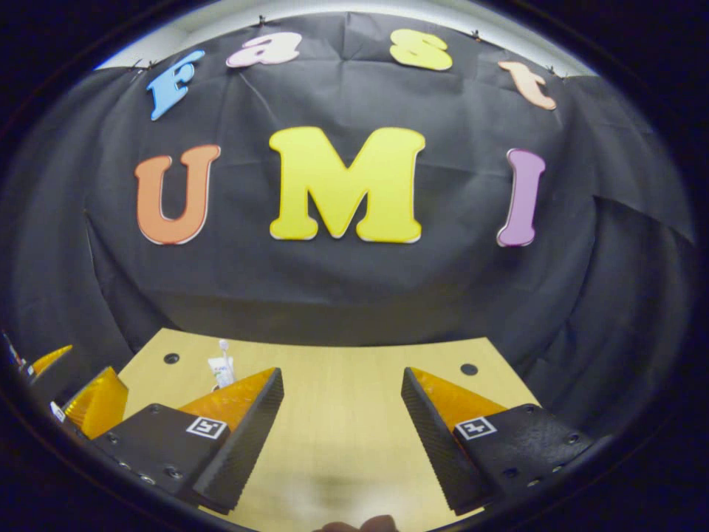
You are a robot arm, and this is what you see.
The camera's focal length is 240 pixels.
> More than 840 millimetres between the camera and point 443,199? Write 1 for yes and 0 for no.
0
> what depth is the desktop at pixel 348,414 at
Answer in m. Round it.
About 0.40 metres.
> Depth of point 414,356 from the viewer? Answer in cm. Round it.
About 62 centimetres.
